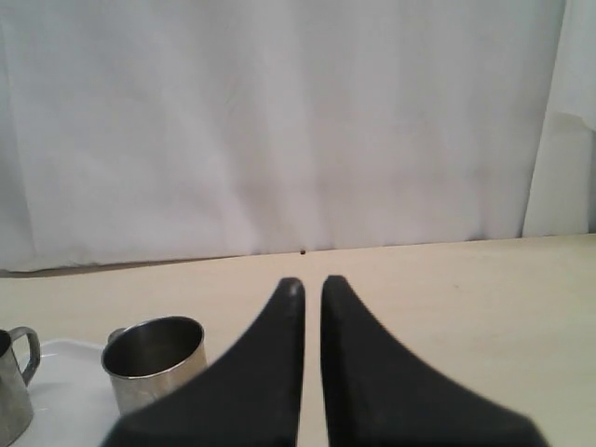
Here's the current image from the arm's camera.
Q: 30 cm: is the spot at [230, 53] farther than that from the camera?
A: yes
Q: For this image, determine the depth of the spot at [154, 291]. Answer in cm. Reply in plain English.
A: Around 64.4 cm.
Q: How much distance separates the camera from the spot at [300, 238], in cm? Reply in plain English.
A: Depth: 73.4 cm.
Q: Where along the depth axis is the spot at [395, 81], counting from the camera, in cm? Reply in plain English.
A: Close to 66.1 cm.
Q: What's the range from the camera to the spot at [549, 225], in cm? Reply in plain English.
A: It's roughly 74.9 cm from the lens.
